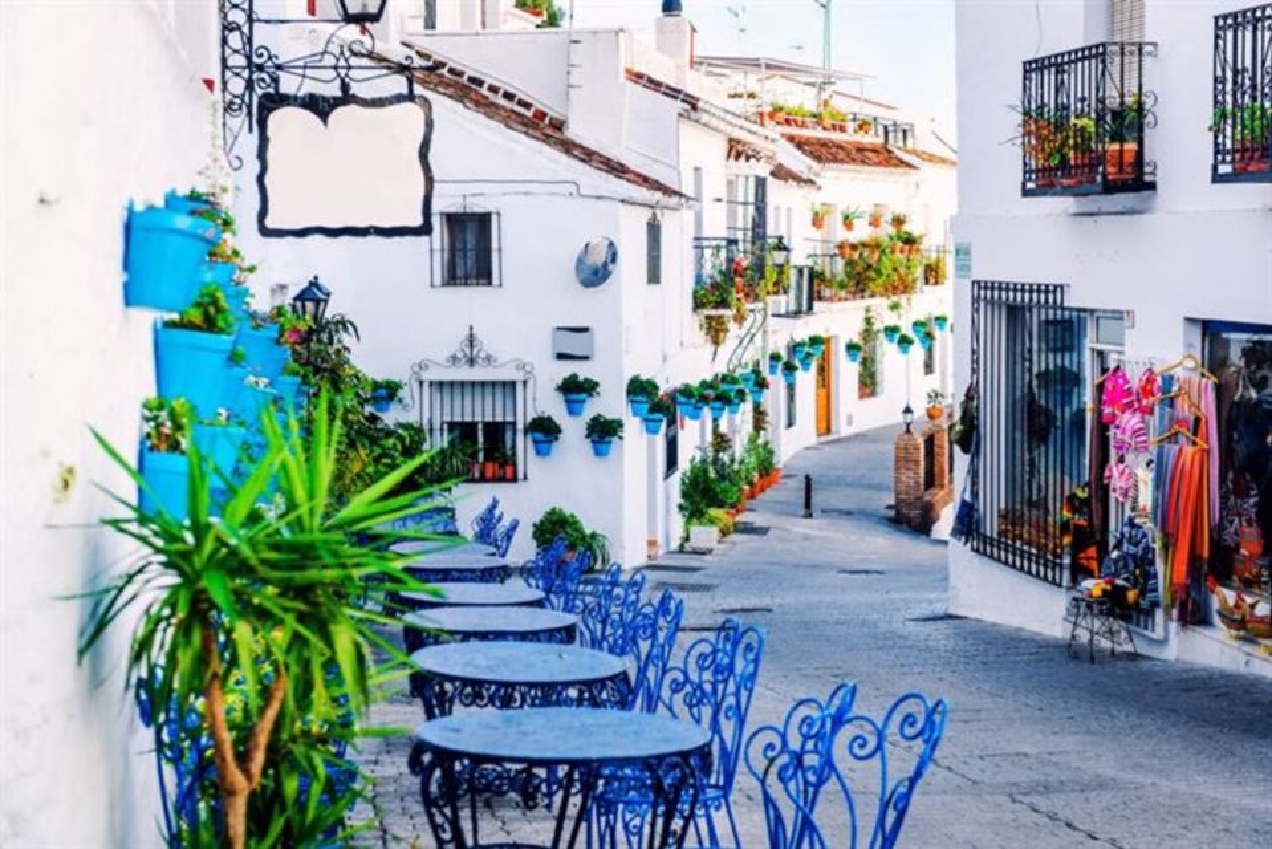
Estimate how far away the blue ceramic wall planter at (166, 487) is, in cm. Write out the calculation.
Endpoints: (169, 452), (169, 516)
Real size: about 20.5 cm
Size in the image = 516 - 452 = 64 px
Focal length: about 2210 px
Distance from the camera = focal length * real size / size in the image = 2210 * 20.5 / 64 = 707.9 cm
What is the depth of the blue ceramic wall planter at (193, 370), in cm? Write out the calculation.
Endpoints: (200, 331), (201, 416)
Real size: about 30.0 cm
Size in the image = sqrt((201 - 200)^2 + (416 - 331)^2) = 85 px
Distance from the camera = focal length * real size / size in the image = 2210 * 30.0 / 85 = 780.0 cm
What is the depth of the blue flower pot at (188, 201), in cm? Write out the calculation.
Endpoints: (163, 201), (213, 204)
Real size: about 17.8 cm
Size in the image = sqrt((213 - 163)^2 + (204 - 201)^2) = 50 px
Distance from the camera = focal length * real size / size in the image = 2210 * 17.8 / 50 = 786.8 cm
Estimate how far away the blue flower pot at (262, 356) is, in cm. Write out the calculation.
Endpoints: (270, 325), (270, 381)
Real size: about 28.6 cm
Size in the image = 381 - 325 = 56 px
Distance from the camera = focal length * real size / size in the image = 2210 * 28.6 / 56 = 1128.7 cm
